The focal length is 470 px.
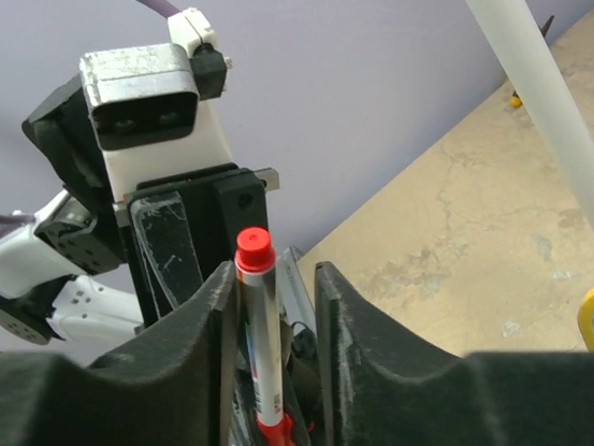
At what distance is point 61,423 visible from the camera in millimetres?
40

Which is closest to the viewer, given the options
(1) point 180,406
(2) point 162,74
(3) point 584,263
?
(1) point 180,406

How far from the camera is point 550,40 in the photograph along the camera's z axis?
2.306ft

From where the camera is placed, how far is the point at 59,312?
0.492m

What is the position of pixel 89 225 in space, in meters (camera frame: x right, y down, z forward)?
(-0.141, 0.001, 0.311)

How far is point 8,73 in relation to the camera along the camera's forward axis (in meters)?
0.579

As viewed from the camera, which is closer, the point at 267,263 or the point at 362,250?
the point at 267,263

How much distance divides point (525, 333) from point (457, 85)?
41.5 cm

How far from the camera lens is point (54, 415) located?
38 millimetres

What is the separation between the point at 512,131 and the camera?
61.5 cm

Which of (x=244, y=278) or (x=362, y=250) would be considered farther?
(x=362, y=250)

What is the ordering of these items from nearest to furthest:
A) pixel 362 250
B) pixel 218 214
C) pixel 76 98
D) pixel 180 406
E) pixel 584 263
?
1. pixel 180 406
2. pixel 218 214
3. pixel 76 98
4. pixel 584 263
5. pixel 362 250

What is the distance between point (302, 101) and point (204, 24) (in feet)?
1.609

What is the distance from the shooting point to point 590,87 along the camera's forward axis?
57.3 centimetres

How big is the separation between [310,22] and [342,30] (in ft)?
0.149

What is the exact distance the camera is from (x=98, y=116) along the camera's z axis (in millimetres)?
173

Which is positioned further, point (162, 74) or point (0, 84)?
point (0, 84)

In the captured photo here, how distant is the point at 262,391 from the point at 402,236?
0.492 m

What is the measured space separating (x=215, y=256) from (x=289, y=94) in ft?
1.614

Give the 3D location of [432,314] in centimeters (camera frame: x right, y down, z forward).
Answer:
(14.7, 9.9, 51.3)

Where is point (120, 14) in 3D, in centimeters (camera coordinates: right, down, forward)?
(-22.1, -26.1, 57.3)

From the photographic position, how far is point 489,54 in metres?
0.695

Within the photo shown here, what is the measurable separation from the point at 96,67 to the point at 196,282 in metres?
0.095
